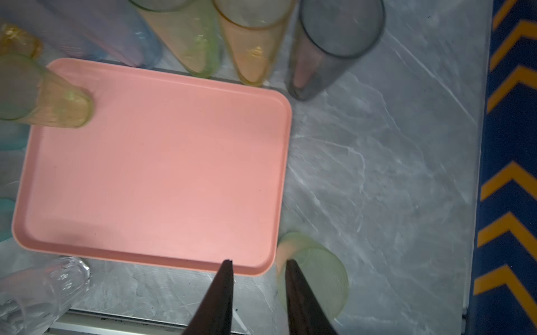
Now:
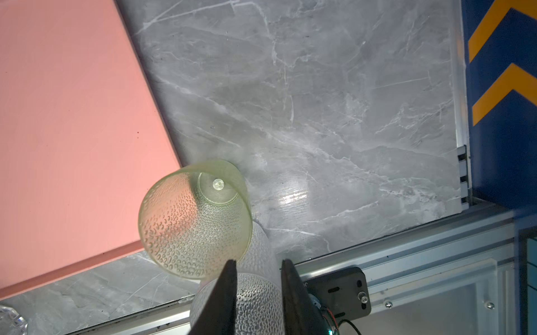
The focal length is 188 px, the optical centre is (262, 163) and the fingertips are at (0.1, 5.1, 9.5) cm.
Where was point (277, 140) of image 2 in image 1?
[343, 239]
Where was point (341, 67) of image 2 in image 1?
[399, 214]
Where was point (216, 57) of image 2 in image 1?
[327, 172]
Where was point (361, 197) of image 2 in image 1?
[386, 312]
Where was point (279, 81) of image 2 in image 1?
[359, 203]
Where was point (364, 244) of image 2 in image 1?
out of view
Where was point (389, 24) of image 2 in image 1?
[434, 204]
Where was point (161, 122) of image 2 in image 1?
[279, 193]
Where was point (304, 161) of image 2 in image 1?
[356, 264]
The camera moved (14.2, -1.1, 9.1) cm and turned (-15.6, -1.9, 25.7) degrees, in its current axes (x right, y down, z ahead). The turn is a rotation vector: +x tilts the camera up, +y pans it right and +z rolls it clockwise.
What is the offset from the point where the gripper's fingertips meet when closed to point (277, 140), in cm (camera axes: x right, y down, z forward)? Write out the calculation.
Match in image 1: (343, 239)
Lens distortion: small
With the camera's turn undone = (343, 239) rotated by (15.6, 1.9, -25.7) degrees = (360, 145)
Disparity in x = 360 - 277 = 83 px
Pixels from centre = 360 - 262 = 98 px
Depth = (focal length * move right - pixels from centre * move ahead) / disparity = (188 * 14.2 - 98 * 9.1) / 83 = (2669.6 - 891.8) / 83 = 1777.8 / 83 = 21.4 cm
Right of the camera ≈ 1.6 cm
Down from the camera ≈ -2.5 cm
Offset = (right, down, depth) - fingertips = (1.6, -2.5, 21.4) - (0.1, 5.1, 9.5) = (1.5, -7.6, 11.9) cm
Between the fingers? no
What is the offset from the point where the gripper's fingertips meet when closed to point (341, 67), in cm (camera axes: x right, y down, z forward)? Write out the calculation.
Match in image 1: (399, 214)
Lens distortion: small
With the camera's turn undone = (399, 214) rotated by (15.6, 1.9, -25.7) degrees = (407, 97)
Disparity in x = 407 - 341 = 66 px
Pixels from centre = 407 - 262 = 145 px
Depth = (focal length * move right - pixels from centre * move ahead) / disparity = (188 * 14.2 - 145 * 9.1) / 66 = (2669.6 - 1319.5) / 66 = 1350.1 / 66 = 20.5 cm
Right of the camera ≈ 8.6 cm
Down from the camera ≈ -9.8 cm
Offset = (right, down, depth) - fingertips = (8.6, -9.8, 20.5) - (0.1, 5.1, 9.5) = (8.5, -14.9, 11.0) cm
Between the fingers? no
